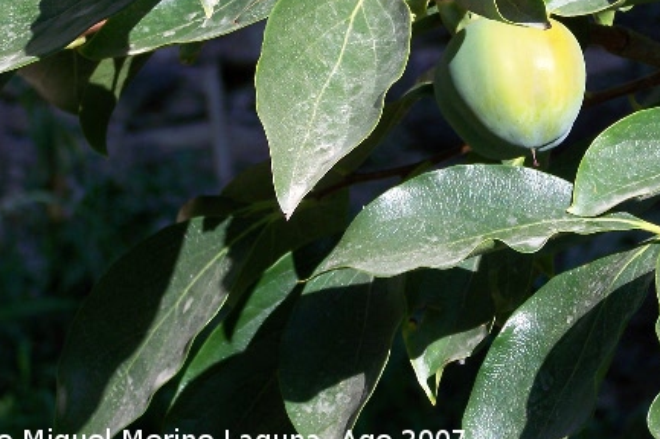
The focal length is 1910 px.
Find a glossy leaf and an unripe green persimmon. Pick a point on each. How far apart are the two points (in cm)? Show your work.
Glossy leaf: at (459, 220), depth ≈ 65.2 cm
Unripe green persimmon: at (511, 86), depth ≈ 65.3 cm
Difference in the image plane ≈ 4.9 cm
Depth difference = 65.3 - 65.2 = 0.1 cm
Total distance = √(difference in the image plane² + depth difference²) = √(4.9² + 0.1²) = 4.9 cm
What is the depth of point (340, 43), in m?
0.623
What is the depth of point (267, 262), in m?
0.790
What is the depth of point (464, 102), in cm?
66.8
